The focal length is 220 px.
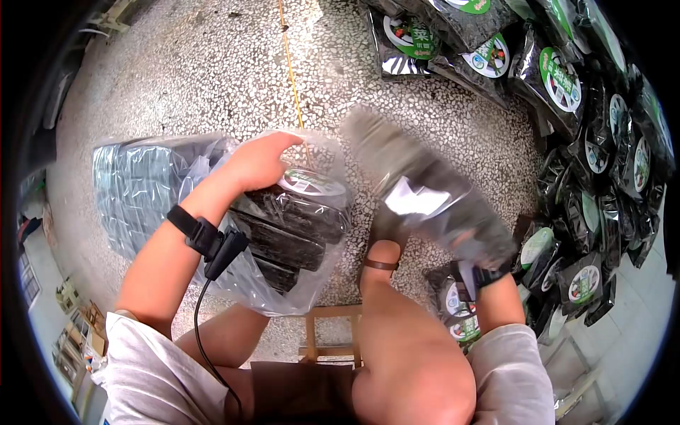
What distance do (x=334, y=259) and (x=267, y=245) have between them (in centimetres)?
25.4

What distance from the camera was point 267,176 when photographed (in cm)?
24.8

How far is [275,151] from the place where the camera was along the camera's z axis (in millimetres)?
257

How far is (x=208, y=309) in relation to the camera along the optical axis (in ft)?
2.198

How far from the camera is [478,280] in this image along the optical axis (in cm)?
29.5

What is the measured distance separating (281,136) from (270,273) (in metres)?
0.224

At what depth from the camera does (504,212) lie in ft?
1.650

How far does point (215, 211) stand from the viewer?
0.201 meters

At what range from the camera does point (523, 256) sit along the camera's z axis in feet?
1.648

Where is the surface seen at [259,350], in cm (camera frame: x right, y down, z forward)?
(-39.6, 55.0, 77.9)

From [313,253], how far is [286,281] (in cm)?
7.8

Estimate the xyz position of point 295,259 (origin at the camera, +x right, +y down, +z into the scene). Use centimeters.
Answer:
(-8.8, 5.5, 34.1)

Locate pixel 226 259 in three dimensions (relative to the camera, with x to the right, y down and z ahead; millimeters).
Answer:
(-154, 43, 237)

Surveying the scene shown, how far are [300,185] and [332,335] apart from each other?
590mm

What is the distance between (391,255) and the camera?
50.2cm

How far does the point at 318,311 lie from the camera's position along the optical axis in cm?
58.3

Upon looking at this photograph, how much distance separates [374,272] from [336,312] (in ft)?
0.782
